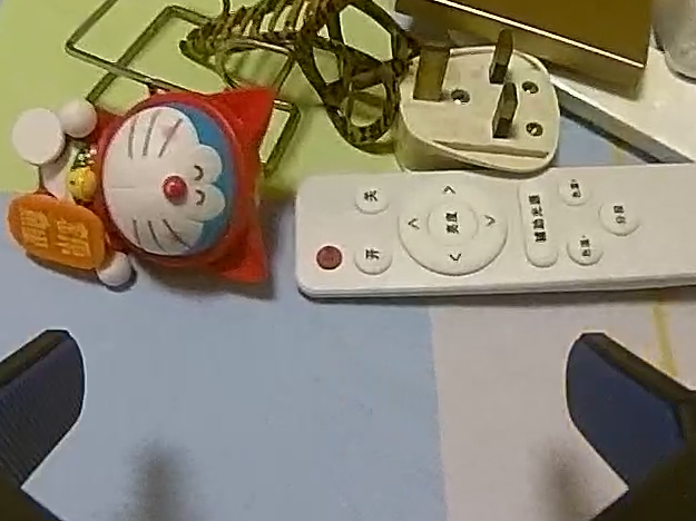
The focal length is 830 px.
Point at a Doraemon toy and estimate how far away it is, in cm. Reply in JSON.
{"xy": [168, 192], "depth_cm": 20.0}
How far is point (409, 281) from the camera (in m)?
0.225
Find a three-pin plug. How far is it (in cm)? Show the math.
Pixel: (476, 112)
Edges: (400, 104), (559, 113)
Apparent span = √((559 − 400)² + (113 − 104)²) = 159 px
Physical span ≈ 5.0 cm
Depth = focal length × physical span ÷ apparent span = 830 × 5.0 ÷ 159 = 26.1 cm
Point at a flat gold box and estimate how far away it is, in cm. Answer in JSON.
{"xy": [530, 1], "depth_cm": 27.6}
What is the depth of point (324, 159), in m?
0.261
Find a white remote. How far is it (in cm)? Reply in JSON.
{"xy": [530, 230], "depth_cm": 23.0}
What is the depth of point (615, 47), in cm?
25.9
